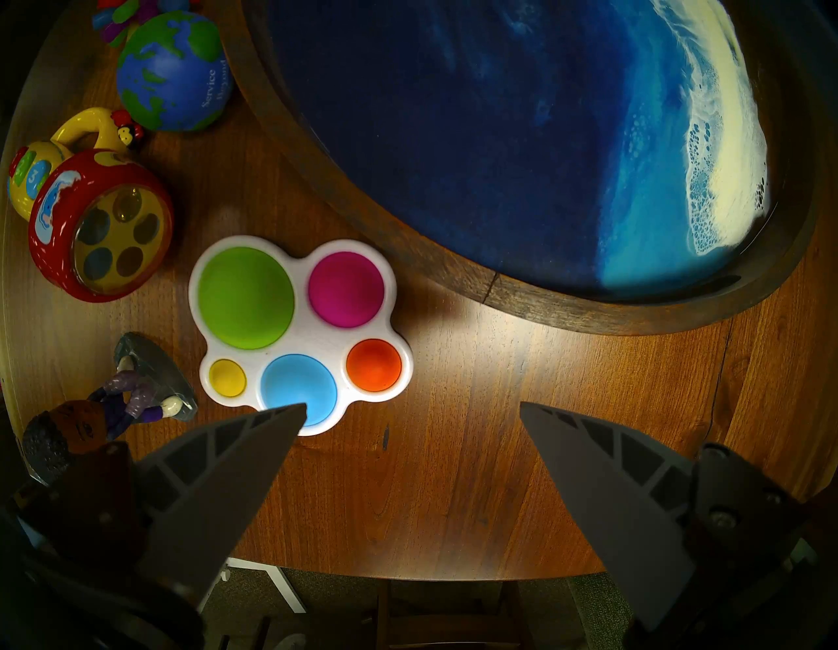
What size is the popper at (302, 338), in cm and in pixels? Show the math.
Real span ≈ 11.1 cm
Edge pixels: (290, 256), (316, 435)
Span in the image = √((316 - 290)² + (435 - 256)²) = 181 px
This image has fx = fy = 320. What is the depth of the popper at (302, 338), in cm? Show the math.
Depth = focal length × real span / span in the image = 320 × 11.1 / 181 = 19.6 cm
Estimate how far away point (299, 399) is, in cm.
19.2
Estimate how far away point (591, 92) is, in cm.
15.3
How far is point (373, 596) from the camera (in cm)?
117.7
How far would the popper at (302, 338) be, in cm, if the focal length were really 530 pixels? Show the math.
Depth = focal length × real span / span in the image = 530 × 11.1 / 181 = 32.5 cm
